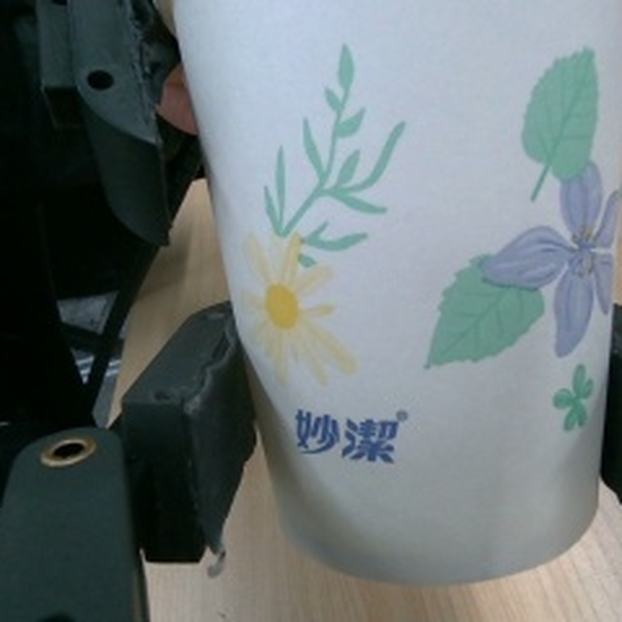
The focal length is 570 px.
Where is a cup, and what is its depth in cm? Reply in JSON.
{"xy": [405, 260], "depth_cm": 6.0}
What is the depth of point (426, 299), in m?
0.062
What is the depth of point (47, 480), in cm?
5.9
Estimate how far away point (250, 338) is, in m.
0.075
